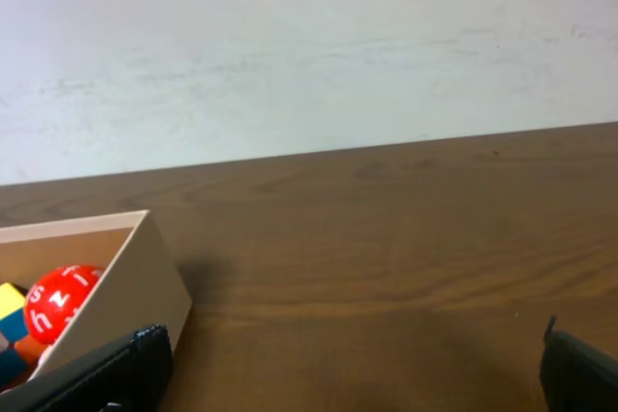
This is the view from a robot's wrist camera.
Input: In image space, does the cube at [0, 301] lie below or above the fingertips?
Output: above
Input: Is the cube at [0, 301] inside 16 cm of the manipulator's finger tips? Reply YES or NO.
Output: NO
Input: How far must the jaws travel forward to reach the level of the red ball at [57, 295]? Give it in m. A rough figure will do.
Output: 0.16 m
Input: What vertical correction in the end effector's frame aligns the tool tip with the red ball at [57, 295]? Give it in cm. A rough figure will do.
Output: 10 cm down
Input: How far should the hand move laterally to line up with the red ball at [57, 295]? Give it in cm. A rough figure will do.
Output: 21 cm to the left
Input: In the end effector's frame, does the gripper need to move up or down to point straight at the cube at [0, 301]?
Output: down
